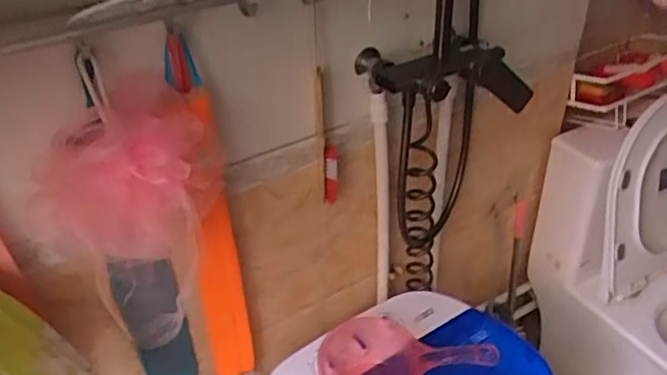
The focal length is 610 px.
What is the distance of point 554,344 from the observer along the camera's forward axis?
4.437ft

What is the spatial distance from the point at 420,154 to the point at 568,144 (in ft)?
1.32

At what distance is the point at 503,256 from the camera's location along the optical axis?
1.33 m

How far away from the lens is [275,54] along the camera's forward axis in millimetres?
609

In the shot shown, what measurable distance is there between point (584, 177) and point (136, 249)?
90.5cm

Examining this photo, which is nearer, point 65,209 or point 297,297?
point 65,209

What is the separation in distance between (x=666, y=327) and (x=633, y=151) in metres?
0.44

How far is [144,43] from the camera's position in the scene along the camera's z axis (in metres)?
0.59

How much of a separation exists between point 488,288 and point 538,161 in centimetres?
30.7

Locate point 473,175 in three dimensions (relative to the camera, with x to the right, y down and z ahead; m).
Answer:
(0.258, -0.021, 1.119)

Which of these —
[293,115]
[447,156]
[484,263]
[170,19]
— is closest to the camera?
[170,19]

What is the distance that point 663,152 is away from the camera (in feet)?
3.80

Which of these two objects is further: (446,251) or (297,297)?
(446,251)

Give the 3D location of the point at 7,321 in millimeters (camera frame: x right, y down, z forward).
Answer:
(-327, 134, 608)

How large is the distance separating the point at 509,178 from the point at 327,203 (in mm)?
468

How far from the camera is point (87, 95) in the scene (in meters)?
0.61

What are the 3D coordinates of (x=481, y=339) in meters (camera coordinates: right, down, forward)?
(0.247, 0.254, 1.016)

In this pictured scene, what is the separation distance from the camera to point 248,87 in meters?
0.71

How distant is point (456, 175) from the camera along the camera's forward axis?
1069mm

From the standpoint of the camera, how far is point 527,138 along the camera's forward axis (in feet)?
3.93

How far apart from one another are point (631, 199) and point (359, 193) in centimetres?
55.8

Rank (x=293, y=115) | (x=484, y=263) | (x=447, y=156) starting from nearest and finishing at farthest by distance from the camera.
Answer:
(x=293, y=115), (x=447, y=156), (x=484, y=263)

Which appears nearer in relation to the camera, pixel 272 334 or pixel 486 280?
pixel 272 334
